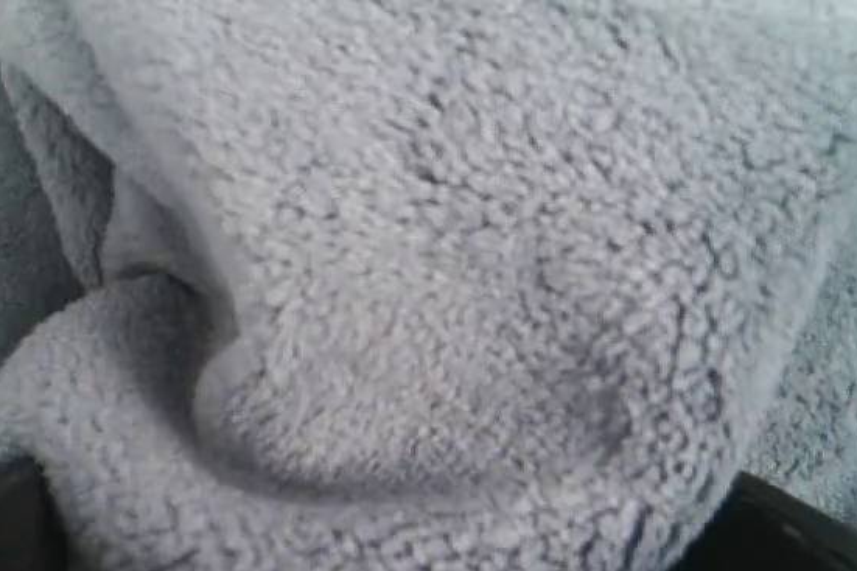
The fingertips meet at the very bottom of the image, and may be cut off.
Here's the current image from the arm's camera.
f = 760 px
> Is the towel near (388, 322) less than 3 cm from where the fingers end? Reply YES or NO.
NO.
